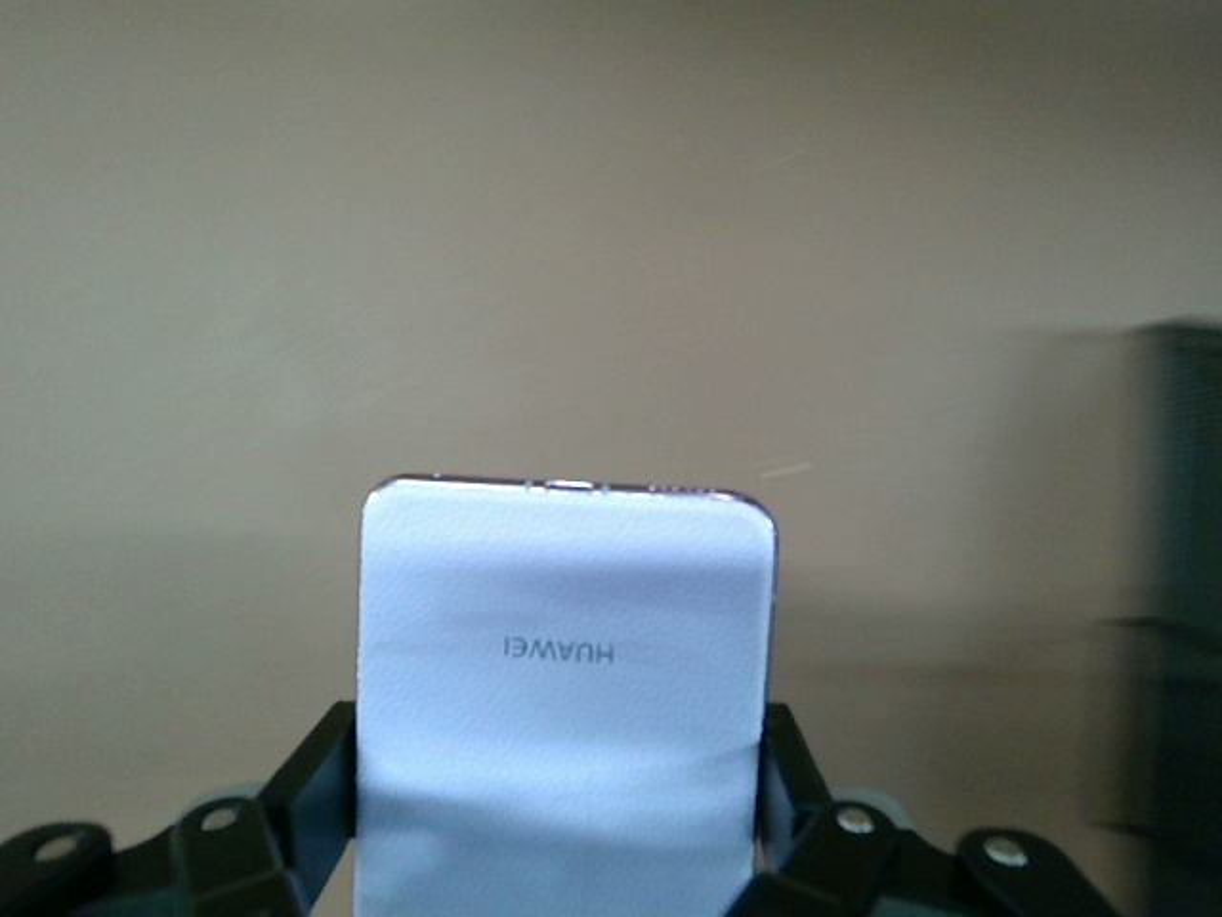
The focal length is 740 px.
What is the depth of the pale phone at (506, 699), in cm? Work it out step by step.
Actual size: about 7.3 cm
Edges: (358, 695), (764, 706)
Size in the image = sqrt((764 - 358)^2 + (706 - 695)^2) = 406 px
Depth = focal length * actual size / size in the image = 740 * 7.3 / 406 = 13.3 cm
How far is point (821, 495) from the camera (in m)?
0.310
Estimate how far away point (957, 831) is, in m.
0.308
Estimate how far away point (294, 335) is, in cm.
29.3
